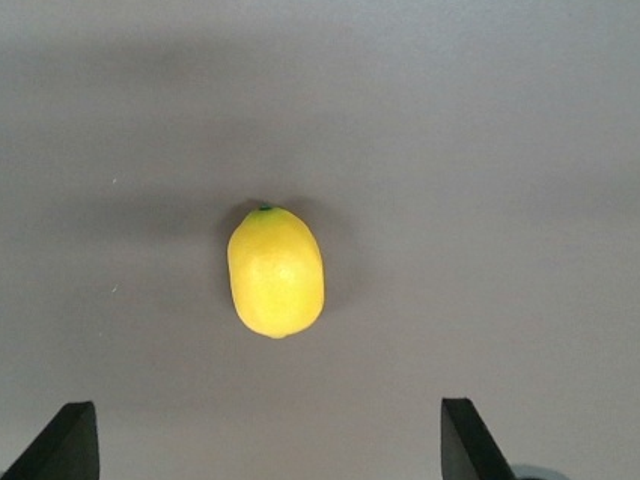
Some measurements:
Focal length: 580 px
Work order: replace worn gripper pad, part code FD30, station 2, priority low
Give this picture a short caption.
A lone lemon between gripper fingers

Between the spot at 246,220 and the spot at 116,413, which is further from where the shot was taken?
The spot at 116,413

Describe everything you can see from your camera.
A yellow lemon with a green tip sits on a plain grey surface, casting soft shadows around it. Two dark gripper fingers reach in from the bottom of the view, and a bit of a greyish curved shape shows at the bottom edge near the right finger.

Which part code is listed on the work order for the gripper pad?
The part code listed is FD30.

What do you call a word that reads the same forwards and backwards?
A palindrome

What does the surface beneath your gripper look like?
A plain, smooth grey surface

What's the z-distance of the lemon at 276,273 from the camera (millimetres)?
Around 363 mm

